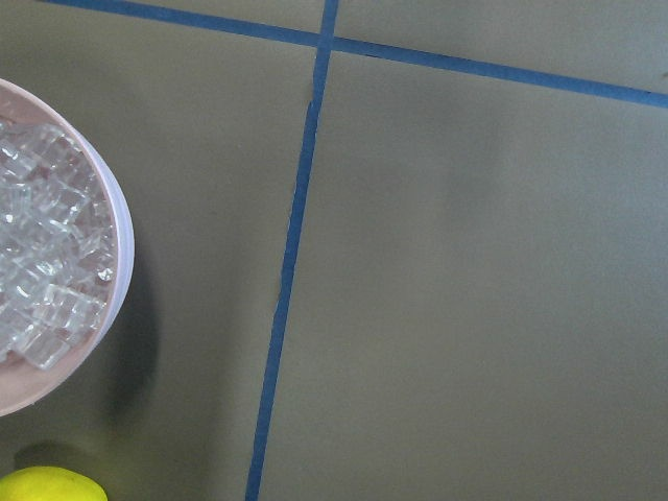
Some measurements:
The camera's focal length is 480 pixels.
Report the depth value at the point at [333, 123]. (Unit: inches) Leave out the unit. 14.4
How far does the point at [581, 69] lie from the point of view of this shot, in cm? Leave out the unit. 36.6
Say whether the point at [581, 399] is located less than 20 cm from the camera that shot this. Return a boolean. False
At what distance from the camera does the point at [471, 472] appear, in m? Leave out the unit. 0.383
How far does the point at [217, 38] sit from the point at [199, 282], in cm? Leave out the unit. 18.4
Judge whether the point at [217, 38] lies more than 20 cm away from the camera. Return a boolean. True
